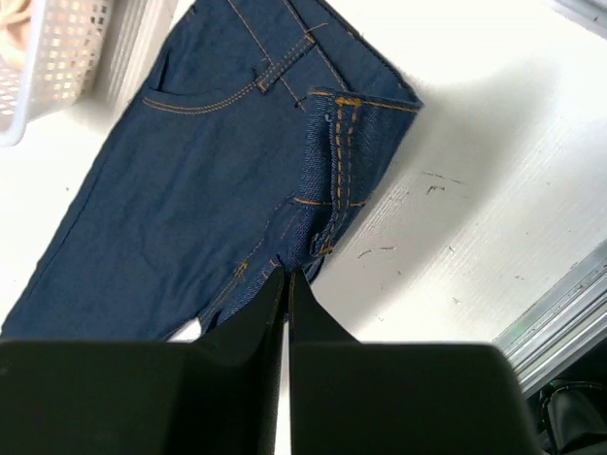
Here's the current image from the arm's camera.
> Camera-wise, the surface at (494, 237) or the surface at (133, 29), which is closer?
The surface at (494, 237)
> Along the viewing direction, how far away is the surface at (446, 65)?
29 centimeters
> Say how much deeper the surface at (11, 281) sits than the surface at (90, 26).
22 centimeters
